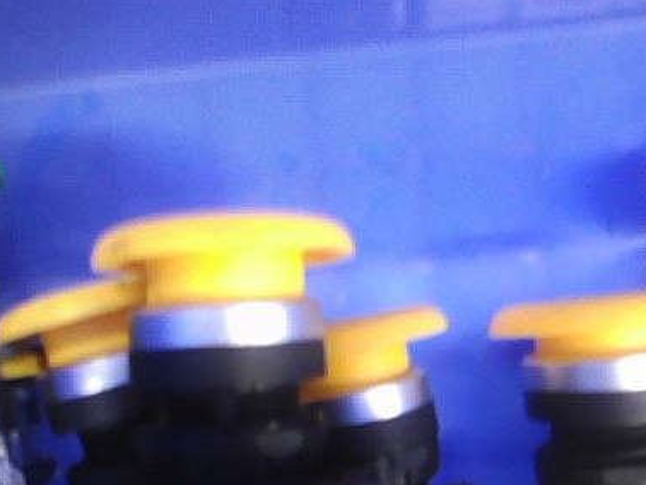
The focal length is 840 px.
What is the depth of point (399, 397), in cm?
14.3
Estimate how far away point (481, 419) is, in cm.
17.2
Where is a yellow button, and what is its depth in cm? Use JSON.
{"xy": [617, 325], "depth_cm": 14.1}
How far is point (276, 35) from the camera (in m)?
0.17
